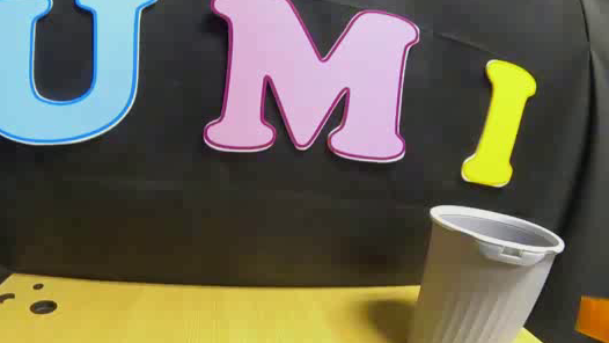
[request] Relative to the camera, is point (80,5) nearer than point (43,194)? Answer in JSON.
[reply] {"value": true}
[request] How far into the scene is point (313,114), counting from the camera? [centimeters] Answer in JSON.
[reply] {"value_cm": 61.8}
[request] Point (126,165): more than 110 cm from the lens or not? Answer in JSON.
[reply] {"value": false}
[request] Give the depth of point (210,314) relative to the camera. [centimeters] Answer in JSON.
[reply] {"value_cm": 57.6}
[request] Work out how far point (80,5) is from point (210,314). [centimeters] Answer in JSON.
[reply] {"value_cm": 63.9}
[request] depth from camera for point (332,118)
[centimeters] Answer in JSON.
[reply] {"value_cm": 63.0}
